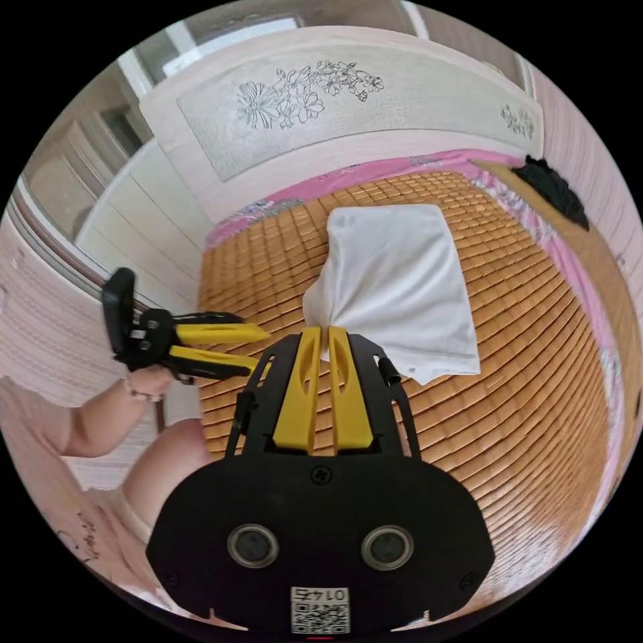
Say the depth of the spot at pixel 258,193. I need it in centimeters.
51.4 cm
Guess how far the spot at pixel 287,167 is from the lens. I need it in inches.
18.3 in
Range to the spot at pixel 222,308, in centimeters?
36.8 cm
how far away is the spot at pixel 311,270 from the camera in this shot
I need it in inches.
13.7 in
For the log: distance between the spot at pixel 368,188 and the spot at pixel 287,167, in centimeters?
27.3 cm
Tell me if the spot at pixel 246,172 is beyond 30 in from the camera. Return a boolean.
False
